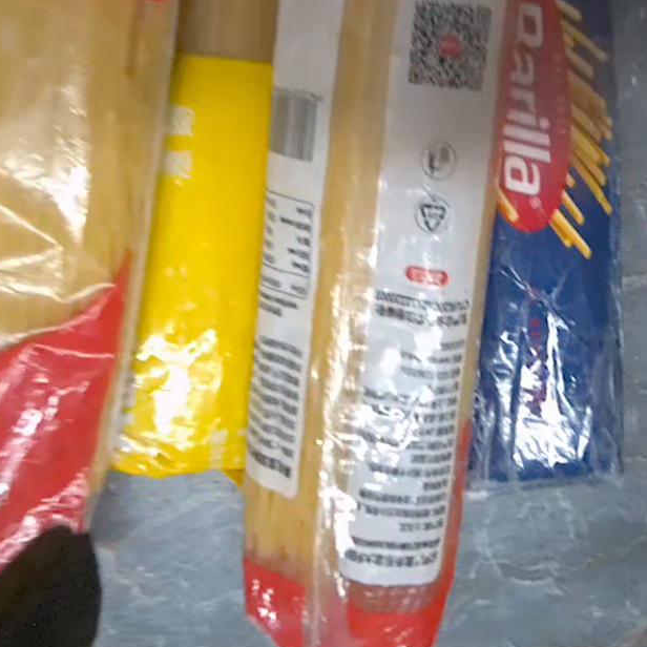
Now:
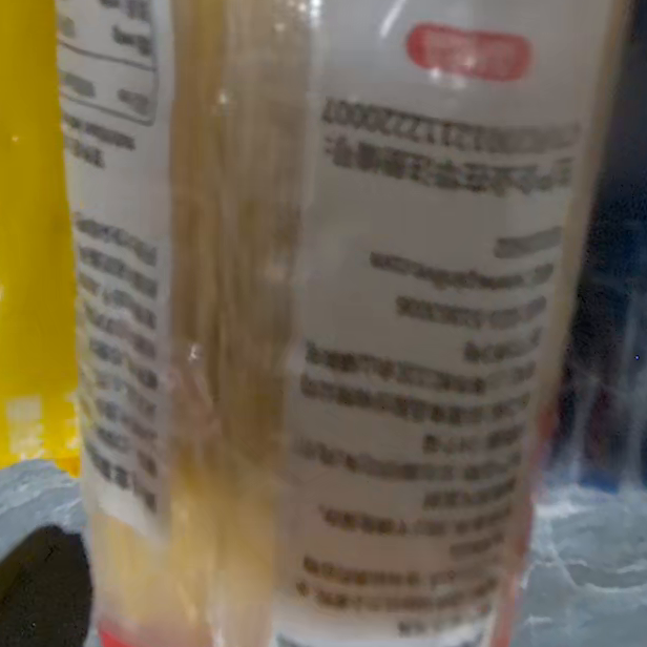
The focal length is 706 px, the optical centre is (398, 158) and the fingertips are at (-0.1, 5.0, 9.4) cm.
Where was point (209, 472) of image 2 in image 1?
[319, 450]
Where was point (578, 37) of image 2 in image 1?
[466, 270]
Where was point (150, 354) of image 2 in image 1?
[294, 397]
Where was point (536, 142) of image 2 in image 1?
[451, 307]
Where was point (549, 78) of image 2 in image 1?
[455, 285]
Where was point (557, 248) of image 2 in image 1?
[463, 348]
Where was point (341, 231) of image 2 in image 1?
[380, 340]
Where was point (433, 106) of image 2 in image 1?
[415, 294]
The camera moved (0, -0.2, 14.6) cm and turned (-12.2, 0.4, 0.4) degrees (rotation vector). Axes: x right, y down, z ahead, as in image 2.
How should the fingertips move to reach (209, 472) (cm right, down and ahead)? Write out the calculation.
Match in image 1: (319, 450)
Lens distortion: small, but non-square pixels can throw off triangulation
Estimated depth: about 9.9 cm
Right of the camera: about -2.6 cm
Down from the camera: about 4.1 cm
Offset = (right, down, depth) - fingertips = (-2.6, 4.1, 9.9) - (-0.1, 5.0, 9.4) = (-2.5, -0.9, 0.5) cm
Between the fingers? maybe
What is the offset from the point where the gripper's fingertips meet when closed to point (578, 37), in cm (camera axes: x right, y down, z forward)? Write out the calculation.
Match in image 1: (466, 270)
Lens distortion: small
With the camera's turn undone = (466, 270) rotated by (12.2, -0.4, -0.4) degrees = (461, 118)
Disparity in x = 461 - 578 = -117 px
Pixels from centre = 461 - 398 = 63 px
Depth = (focal length * move right - pixels from centre * move ahead) / disparity = (706 * 0 - 63 * 14.6) / (-117) = (0 - 919.8) / (-117) = -919.8 / (-117) = 7.9 cm
Right of the camera = (x - centre x) * depth / focal length = (578 - 398) * 7.9 / 706 = 2.0 cm
Down from the camera = (y - centre y) * depth / focal length = (37 - 158) * 7.9 / 706 = -1.4 cm
Offset = (right, down, depth) - fingertips = (2.0, -1.4, 7.9) - (-0.1, 5.0, 9.4) = (2.1, -6.4, -1.5) cm
Between the fingers? no
